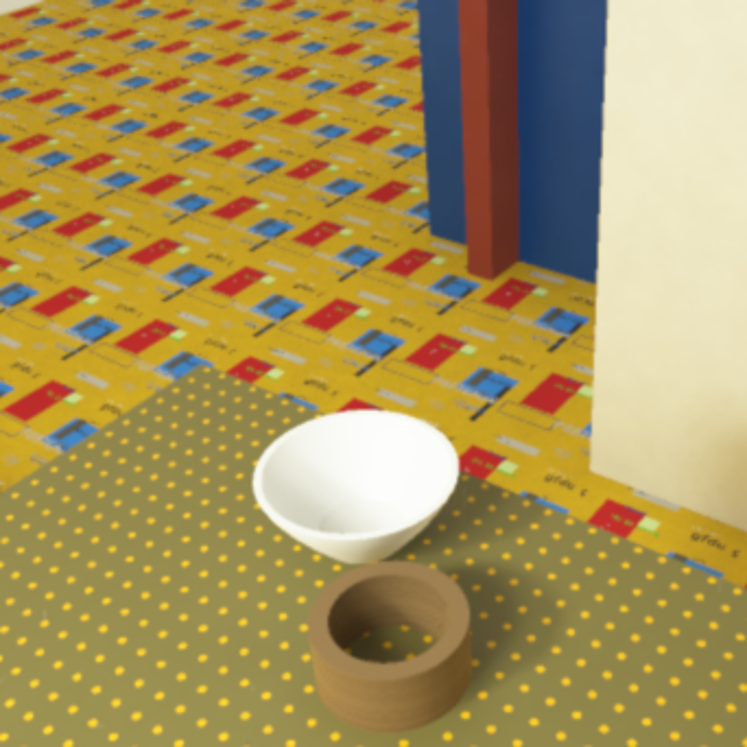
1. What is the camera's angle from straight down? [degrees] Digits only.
56
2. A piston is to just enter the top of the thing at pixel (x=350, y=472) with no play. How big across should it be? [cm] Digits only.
13
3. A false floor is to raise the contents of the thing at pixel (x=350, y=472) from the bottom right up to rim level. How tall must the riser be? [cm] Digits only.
5
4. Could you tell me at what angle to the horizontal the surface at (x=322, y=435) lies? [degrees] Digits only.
62
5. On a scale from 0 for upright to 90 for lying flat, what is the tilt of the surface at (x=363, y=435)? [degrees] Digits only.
30
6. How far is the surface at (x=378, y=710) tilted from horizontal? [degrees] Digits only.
90
